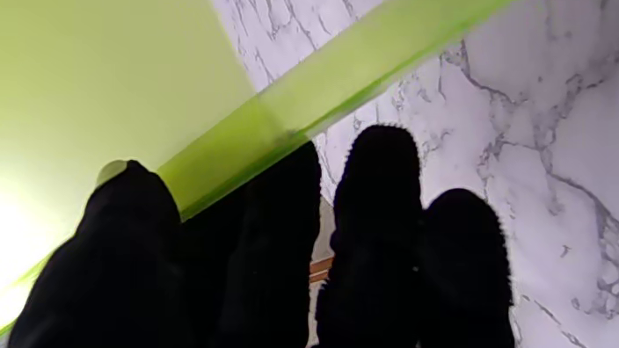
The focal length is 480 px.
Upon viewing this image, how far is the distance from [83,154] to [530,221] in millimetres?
230

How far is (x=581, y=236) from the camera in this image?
0.826 ft

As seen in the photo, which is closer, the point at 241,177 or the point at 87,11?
the point at 241,177

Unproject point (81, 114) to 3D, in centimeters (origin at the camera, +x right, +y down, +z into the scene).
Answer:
(-8.4, -2.2, 16.7)

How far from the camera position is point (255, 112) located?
11.9cm

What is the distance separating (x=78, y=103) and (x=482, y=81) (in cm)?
19.6

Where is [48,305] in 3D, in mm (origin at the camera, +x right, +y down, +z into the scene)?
(-39, 19, 65)

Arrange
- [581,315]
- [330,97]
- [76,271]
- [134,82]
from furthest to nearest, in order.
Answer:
[581,315] → [134,82] → [330,97] → [76,271]

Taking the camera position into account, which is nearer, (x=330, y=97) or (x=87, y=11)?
(x=330, y=97)

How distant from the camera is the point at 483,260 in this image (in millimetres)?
100

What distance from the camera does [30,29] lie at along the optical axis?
6.71 inches

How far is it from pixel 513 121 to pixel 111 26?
19.4cm

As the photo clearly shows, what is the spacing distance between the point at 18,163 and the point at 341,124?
0.986ft

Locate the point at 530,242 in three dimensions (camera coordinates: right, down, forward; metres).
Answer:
(0.119, 0.038, 0.285)

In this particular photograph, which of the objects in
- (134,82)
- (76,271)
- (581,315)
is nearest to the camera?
(76,271)

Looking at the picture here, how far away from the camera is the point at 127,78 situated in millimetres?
165

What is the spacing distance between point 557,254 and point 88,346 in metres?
0.26

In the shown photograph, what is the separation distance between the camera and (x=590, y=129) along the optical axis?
8.70 inches

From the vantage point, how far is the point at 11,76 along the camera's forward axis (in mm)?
171

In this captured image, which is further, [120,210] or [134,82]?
[134,82]

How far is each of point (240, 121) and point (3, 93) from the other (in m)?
0.12

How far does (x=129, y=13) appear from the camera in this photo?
6.53 inches

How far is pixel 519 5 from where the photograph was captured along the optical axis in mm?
223
